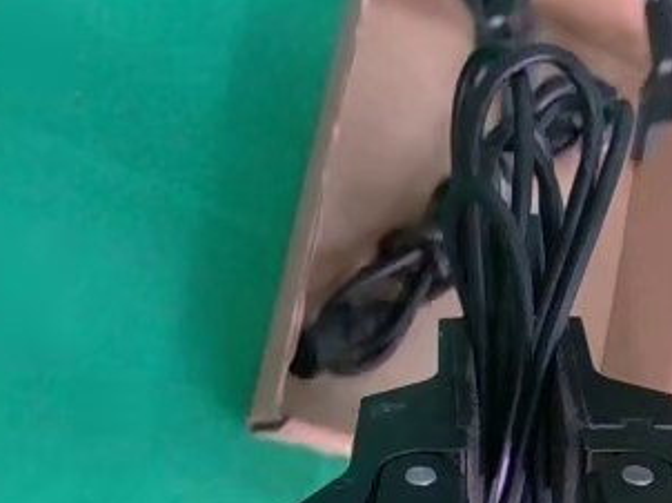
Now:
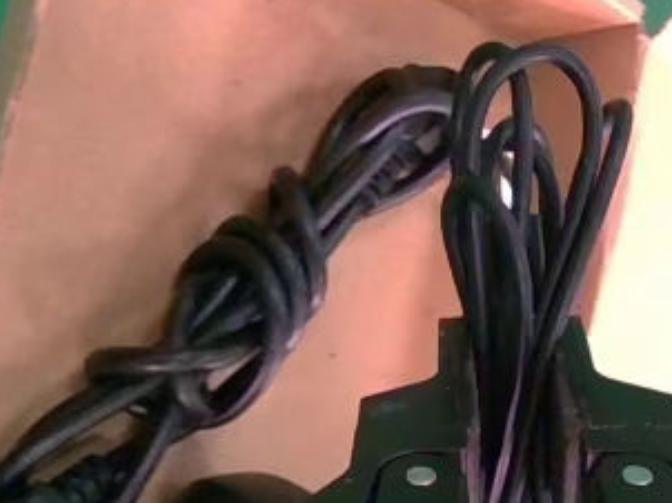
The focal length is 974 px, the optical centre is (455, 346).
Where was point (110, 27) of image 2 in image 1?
[390, 65]
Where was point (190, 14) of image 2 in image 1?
[433, 57]
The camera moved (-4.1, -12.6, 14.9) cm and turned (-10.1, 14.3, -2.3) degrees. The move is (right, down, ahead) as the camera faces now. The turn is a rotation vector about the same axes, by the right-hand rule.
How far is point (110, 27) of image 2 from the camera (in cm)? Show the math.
Same point in image 1: (390, 65)
Lens distortion: small
Without the rotation = (390, 65) rotated by (10.1, -14.3, 2.3) degrees = (138, -162)
Parallax in y = -162 - 27 = -189 px
Pixels from centre = -162 - 346 = -508 px
Depth = (focal length · move down - pixels from centre · move ahead) / parallax = (974 · (-12.6) - (-508) · 14.9) / (-189) = (-12272.4 - (-7569.2)) / (-189) = -4703.2 / (-189) = 24.9 cm
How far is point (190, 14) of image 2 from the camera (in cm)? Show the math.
Same point in image 1: (433, 57)
Lens distortion: small
Without the rotation = (433, 57) rotated by (10.1, -14.3, 2.3) degrees = (188, -165)
Parallax in y = -165 - 14 = -179 px
Pixels from centre = -165 - 346 = -511 px
Depth = (focal length · move down - pixels from centre · move ahead) / parallax = (974 · (-12.6) - (-511) · 14.9) / (-179) = (-12272.4 - (-7613.9)) / (-179) = -4658.5 / (-179) = 26.0 cm
